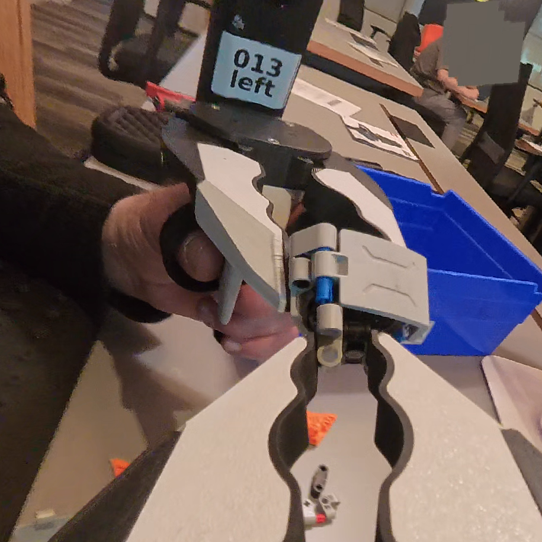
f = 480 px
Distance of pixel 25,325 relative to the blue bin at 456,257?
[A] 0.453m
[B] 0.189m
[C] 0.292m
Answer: A
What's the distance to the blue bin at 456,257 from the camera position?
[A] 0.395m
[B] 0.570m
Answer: B
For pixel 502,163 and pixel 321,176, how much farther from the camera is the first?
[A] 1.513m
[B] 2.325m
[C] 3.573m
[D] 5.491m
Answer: B
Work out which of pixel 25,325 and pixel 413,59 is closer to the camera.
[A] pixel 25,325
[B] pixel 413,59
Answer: A
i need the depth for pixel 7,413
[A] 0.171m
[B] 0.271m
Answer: B
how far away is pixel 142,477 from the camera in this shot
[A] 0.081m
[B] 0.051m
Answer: A
